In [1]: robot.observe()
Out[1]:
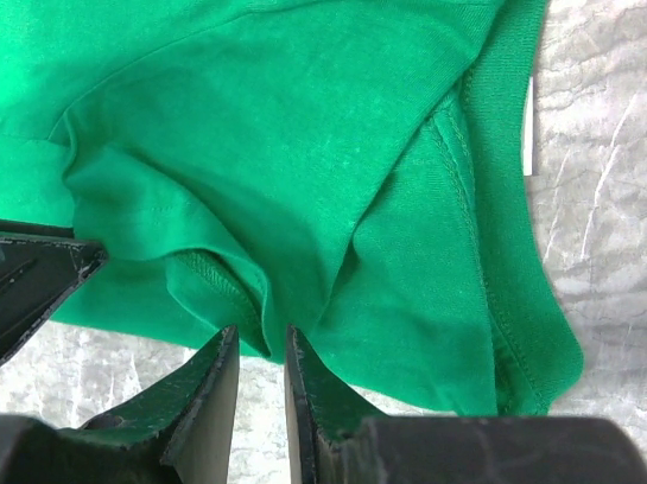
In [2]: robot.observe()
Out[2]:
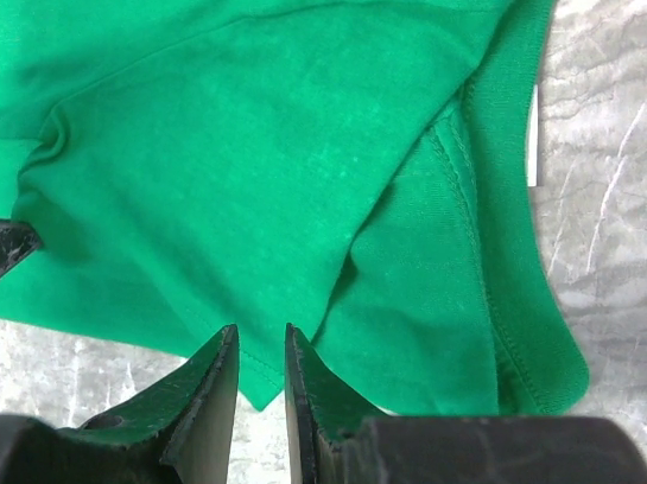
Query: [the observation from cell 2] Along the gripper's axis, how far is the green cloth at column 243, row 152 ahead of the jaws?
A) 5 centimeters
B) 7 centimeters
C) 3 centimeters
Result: B
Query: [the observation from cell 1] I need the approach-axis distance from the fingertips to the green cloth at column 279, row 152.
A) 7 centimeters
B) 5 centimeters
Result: A
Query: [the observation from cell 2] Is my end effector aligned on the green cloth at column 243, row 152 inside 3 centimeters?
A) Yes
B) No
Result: A
